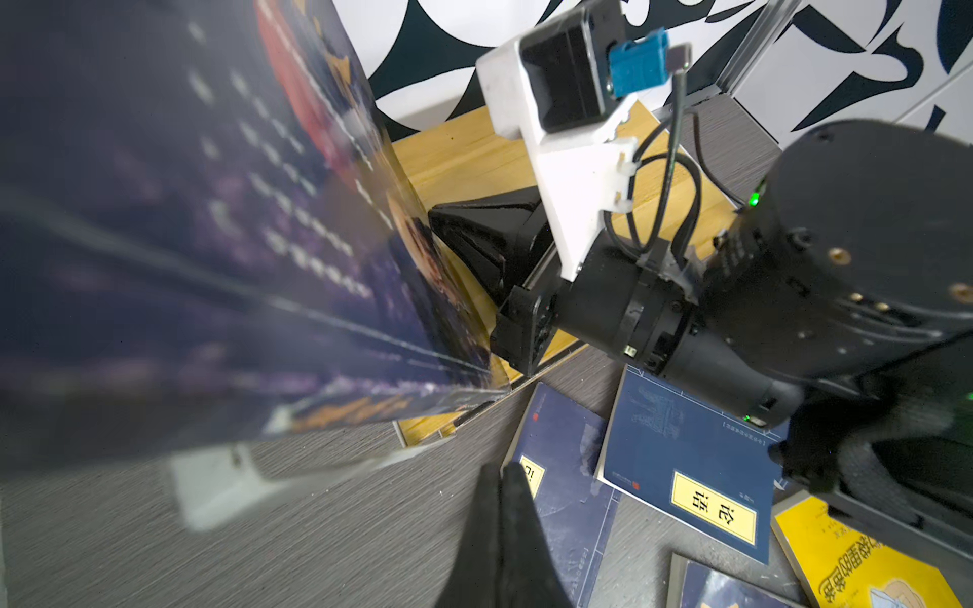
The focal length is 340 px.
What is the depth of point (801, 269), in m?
0.083
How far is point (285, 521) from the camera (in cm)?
35.2
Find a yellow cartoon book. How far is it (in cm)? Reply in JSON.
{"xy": [853, 573], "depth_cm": 35.1}
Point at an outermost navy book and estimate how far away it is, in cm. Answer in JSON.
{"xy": [684, 457], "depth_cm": 38.0}
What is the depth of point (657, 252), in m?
0.156
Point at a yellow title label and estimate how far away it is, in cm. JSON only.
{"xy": [735, 518], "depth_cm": 35.9}
